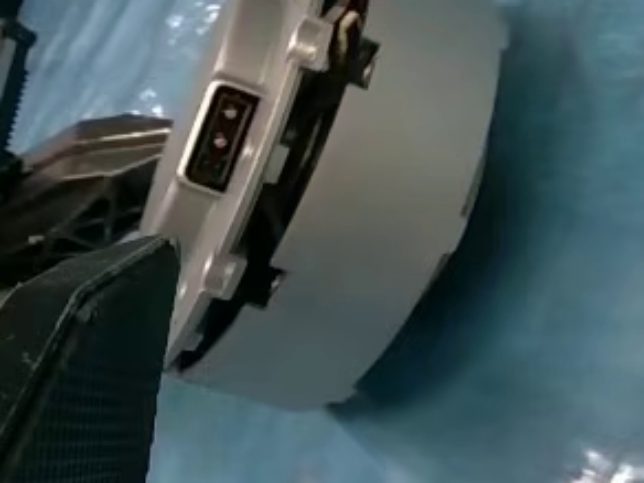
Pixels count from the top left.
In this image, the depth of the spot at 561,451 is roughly 13cm.
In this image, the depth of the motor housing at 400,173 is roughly 13cm.
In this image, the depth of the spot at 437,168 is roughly 13cm.
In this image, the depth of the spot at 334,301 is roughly 14cm.
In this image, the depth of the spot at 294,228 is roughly 12cm.
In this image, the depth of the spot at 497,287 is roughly 15cm.
